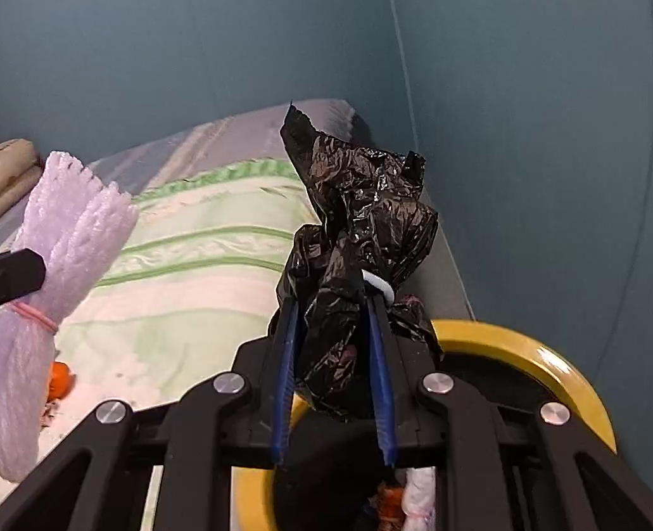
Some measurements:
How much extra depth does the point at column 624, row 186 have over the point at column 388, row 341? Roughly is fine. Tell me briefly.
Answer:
Something like 15 cm.
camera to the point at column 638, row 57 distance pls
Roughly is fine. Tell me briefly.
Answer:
Roughly 18 cm from the viewpoint.
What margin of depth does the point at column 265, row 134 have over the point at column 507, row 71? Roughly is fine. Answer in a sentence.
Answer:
The gap is 77 cm.
